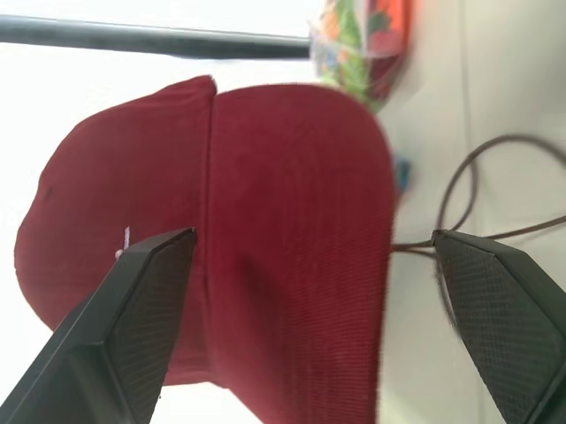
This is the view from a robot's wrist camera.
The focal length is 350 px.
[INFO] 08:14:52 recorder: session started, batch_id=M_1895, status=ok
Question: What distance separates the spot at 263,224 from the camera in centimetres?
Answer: about 11.4 cm

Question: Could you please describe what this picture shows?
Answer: The picture shows a dark red fabric item with a seam down it on a pale surface, with a dark rod and a colorful package near the top, a looped cable on the right, and two dark gripper fingers at the lower edges.

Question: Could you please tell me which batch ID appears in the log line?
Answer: M_1895

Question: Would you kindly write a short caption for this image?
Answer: A dark red piece of fabric lies on a pale surface between two dark gripper fingers.

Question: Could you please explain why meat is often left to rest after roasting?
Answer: Resting lets the juices settle back into the meat, so less is lost when it is carved.

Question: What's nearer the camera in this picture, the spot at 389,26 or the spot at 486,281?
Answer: the spot at 486,281

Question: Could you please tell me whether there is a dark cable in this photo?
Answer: Yes, a dark cable is visible on the right side.

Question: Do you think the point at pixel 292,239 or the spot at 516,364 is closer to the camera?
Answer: the spot at 516,364

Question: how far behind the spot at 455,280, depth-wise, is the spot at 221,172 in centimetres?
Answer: about 3.6 cm

